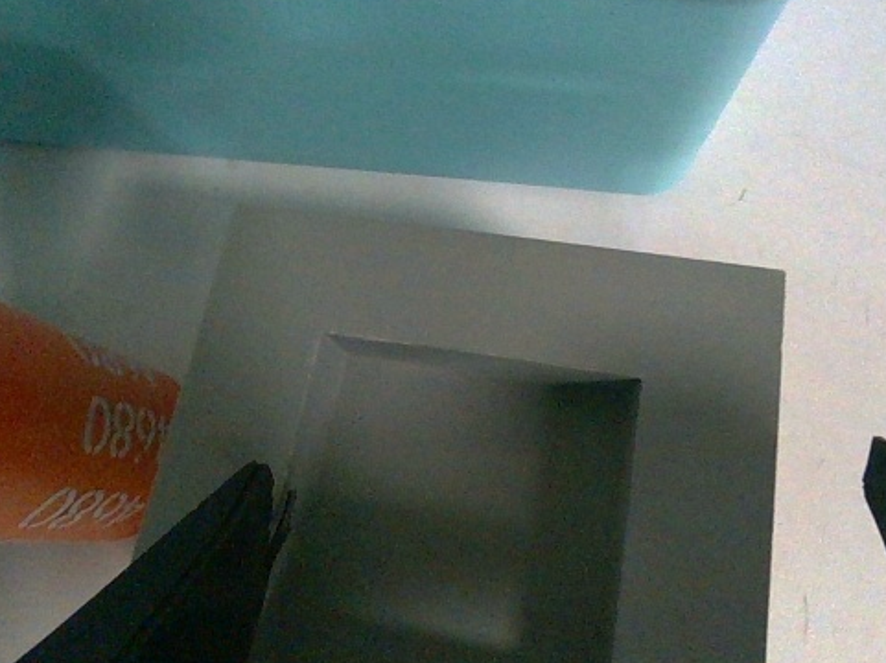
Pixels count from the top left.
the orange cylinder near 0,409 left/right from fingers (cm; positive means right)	-9.0
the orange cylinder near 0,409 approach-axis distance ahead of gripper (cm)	2.3
